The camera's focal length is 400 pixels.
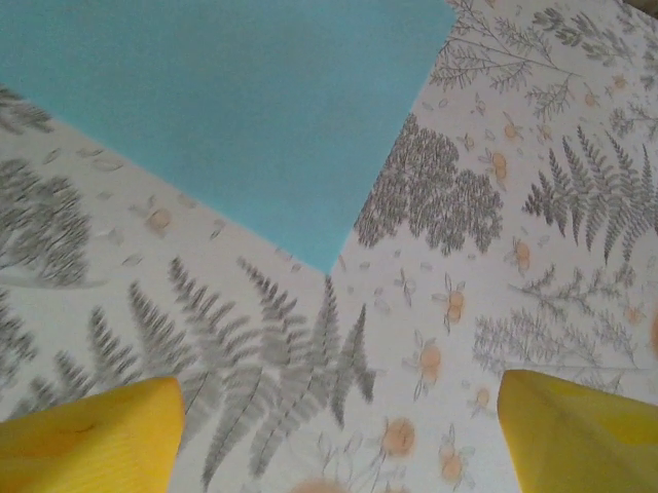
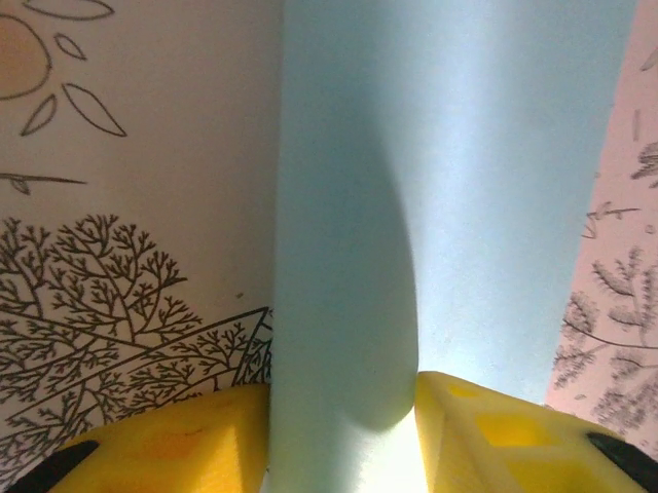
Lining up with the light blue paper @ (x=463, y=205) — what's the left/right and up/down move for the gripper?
Right 29 millimeters, then up 39 millimeters
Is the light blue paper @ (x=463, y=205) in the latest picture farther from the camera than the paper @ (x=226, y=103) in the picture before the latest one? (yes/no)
No
